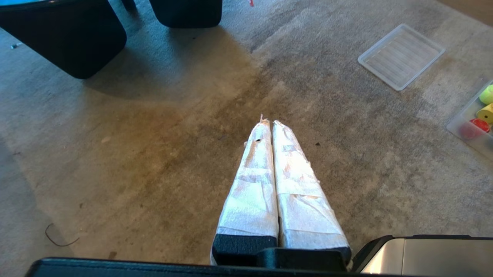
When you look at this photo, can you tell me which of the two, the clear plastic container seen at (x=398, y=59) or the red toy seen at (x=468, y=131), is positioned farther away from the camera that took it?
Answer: The clear plastic container
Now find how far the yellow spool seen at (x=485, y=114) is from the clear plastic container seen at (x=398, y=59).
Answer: 30.5 centimetres
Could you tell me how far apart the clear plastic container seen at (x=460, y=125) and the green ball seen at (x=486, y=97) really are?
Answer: 12.5 centimetres
